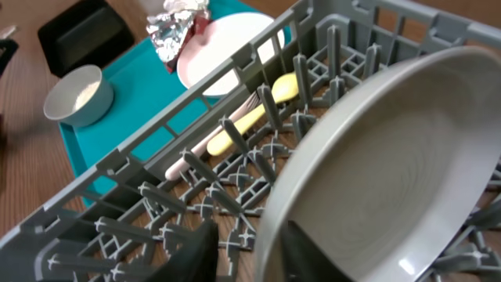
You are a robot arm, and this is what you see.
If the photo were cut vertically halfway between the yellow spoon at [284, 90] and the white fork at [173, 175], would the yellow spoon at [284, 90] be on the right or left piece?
right
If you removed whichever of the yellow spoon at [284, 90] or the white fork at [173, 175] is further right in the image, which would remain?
the white fork
